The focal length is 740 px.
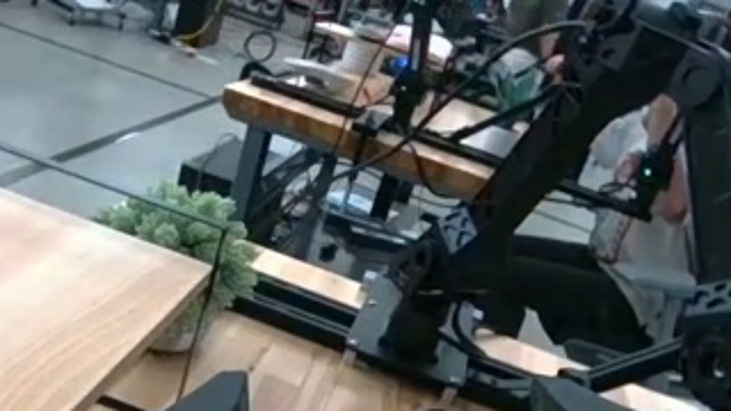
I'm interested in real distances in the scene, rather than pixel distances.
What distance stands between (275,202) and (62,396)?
2075 millimetres

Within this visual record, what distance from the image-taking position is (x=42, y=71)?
449.2 cm

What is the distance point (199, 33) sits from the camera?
17.789 ft

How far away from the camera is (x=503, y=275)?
73.1 cm

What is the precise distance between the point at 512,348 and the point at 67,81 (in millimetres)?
4253

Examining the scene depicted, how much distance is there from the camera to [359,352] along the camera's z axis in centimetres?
76.9

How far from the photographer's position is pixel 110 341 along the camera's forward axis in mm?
414

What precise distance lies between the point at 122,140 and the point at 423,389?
3.334m

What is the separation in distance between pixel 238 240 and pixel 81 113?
3.670 metres

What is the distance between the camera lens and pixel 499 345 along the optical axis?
851 mm

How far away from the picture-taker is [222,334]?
755 mm

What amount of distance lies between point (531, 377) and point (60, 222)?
51.4 cm

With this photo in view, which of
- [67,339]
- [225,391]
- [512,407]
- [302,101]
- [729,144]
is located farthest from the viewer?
[302,101]

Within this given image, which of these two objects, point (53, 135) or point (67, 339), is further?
point (53, 135)

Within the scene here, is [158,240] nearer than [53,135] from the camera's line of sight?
Yes

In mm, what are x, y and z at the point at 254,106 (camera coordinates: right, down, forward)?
(-284, -249, 1910)

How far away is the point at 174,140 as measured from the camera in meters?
4.031

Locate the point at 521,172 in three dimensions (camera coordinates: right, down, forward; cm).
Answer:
(13.9, -2.8, 67.2)

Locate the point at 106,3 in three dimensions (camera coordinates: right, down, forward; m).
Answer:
(-1.942, -1.501, 5.612)

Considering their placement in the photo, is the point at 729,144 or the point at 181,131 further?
the point at 181,131

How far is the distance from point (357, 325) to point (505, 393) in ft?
0.569

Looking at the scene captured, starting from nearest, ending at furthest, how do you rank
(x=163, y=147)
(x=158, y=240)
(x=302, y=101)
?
1. (x=158, y=240)
2. (x=302, y=101)
3. (x=163, y=147)

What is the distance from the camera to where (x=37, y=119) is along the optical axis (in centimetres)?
370.6
